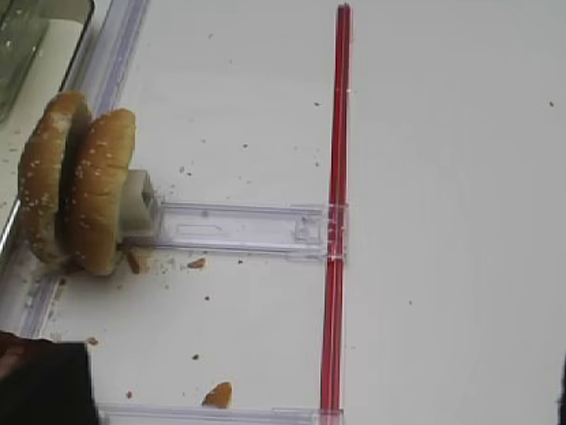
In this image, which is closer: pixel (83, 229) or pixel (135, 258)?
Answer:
pixel (83, 229)
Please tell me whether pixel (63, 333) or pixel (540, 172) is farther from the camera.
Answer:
pixel (540, 172)
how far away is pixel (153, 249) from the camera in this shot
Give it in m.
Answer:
approx. 0.406 m
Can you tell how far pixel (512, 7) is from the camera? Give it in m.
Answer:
approx. 0.545 m
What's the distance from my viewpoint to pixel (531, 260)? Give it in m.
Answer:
approx. 0.396 m
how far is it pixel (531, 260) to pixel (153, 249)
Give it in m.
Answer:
approx. 0.228 m
